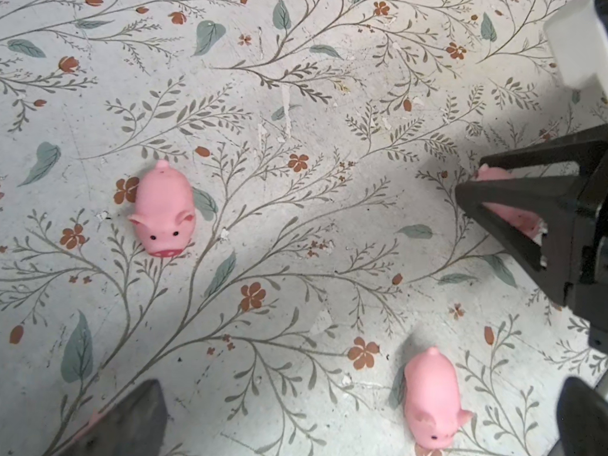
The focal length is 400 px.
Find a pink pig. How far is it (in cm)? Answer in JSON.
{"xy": [162, 218], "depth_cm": 21.4}
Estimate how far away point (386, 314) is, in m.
0.252
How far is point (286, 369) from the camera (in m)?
0.225
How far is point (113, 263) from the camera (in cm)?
22.2
